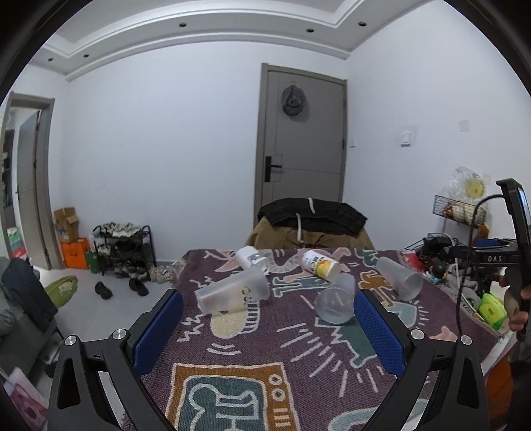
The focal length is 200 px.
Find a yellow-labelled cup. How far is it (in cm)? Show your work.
Location: (320, 263)
Edges: (315, 275), (325, 256)
Apparent size = √((325 − 315)² + (275 − 256)²) = 21 px
Real size ≈ 6.2 cm
Depth = focal length × real size ÷ apparent size = 200 × 6.2 ÷ 21 = 59.0 cm
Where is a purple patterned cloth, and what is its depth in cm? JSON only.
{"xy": [299, 358], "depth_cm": 30.3}
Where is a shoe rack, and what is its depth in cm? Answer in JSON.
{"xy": [124, 248], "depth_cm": 159.2}
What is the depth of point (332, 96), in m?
1.644
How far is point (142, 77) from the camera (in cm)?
129.1
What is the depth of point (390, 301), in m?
0.449
